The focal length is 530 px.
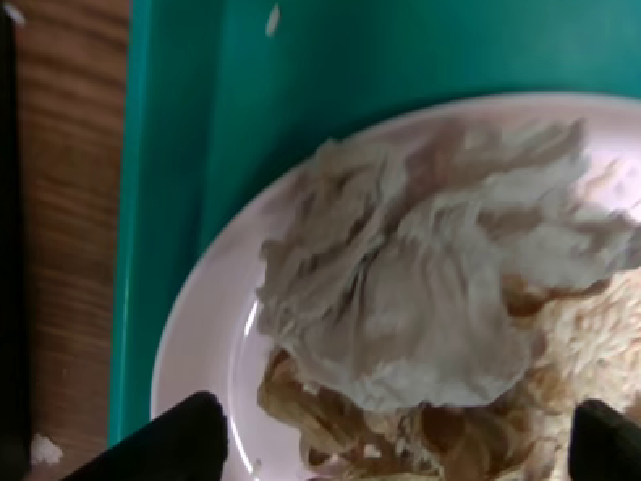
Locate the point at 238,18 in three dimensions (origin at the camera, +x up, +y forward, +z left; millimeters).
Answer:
(50, 121, 18)

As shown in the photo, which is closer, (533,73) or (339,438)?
(533,73)

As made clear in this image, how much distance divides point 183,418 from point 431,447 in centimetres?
6.2

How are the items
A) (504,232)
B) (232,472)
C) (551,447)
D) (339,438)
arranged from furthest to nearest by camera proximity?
(232,472)
(339,438)
(551,447)
(504,232)

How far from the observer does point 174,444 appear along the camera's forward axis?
7.9 centimetres

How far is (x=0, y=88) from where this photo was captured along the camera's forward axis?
13.5 centimetres

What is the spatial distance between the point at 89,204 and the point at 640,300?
0.142 metres

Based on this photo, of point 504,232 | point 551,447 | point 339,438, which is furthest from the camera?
point 339,438

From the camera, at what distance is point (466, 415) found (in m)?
0.117

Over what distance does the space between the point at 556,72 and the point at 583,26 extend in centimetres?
1.1

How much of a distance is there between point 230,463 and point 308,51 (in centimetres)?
11.4

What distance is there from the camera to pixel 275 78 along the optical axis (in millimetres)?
125

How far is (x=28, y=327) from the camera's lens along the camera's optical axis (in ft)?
0.550

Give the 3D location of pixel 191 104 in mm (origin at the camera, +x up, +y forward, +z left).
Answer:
(31, 125, 29)

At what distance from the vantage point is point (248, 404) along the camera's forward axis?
148mm

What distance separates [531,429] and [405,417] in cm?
3.2

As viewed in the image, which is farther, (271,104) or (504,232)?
(271,104)

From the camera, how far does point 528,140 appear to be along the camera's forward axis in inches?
3.84

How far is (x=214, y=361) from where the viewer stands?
0.469ft

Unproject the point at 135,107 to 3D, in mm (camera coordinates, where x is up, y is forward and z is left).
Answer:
(28, 118, 39)

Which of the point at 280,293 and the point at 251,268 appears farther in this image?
the point at 251,268

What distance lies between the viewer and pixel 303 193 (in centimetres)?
10.9

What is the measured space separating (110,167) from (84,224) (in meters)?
0.019
